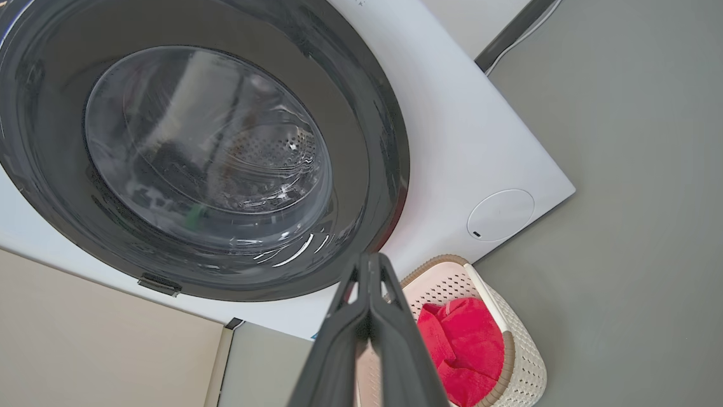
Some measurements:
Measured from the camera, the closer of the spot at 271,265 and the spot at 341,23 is the spot at 341,23.
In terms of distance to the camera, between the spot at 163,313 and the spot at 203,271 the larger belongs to the spot at 163,313.
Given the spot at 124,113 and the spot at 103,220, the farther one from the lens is the spot at 103,220.
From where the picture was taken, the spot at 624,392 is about 33.7 cm away.
